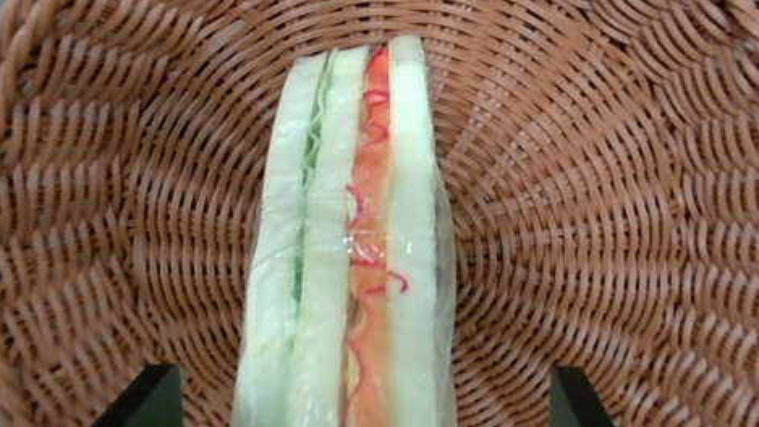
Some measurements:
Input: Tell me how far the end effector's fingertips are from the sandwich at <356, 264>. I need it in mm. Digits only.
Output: 29
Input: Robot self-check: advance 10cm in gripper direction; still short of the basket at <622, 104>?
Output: No.
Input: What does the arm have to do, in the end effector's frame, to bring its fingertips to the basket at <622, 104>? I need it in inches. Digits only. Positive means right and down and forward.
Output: [3.4, -2.6, 3.0]
